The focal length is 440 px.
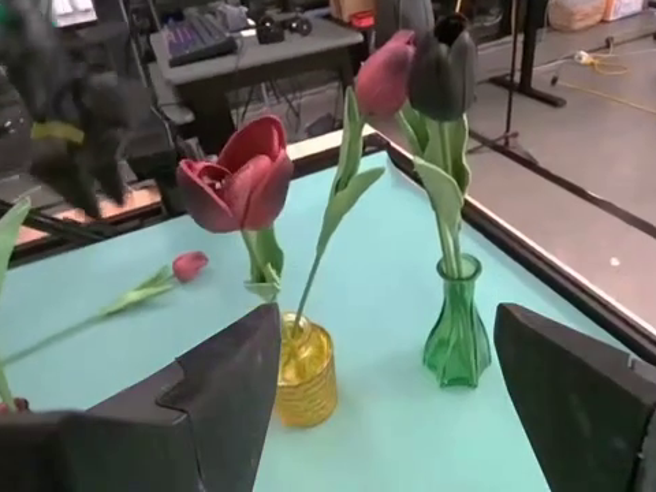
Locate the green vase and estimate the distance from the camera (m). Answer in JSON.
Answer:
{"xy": [458, 328], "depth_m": 0.386}

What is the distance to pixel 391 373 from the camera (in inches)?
17.39

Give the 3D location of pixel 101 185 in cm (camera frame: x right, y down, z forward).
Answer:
(-23.0, -6.2, 46.6)

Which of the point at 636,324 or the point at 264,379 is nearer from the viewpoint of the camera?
the point at 264,379

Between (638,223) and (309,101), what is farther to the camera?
(309,101)

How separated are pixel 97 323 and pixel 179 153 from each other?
26.2 centimetres

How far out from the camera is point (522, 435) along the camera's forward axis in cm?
36.9

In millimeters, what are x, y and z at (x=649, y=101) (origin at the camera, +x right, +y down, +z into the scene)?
(2097, -940, 2745)

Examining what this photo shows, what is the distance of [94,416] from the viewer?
0.139ft

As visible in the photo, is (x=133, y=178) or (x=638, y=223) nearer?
(x=133, y=178)

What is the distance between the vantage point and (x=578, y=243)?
1797mm

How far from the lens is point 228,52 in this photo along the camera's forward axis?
1037 mm

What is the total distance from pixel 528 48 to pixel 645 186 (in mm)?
1570

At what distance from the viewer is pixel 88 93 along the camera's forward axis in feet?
1.358

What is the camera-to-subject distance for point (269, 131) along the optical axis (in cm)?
17.1

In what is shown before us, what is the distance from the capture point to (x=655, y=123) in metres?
2.509

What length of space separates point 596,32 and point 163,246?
4.745 meters

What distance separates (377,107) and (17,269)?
67.4 centimetres
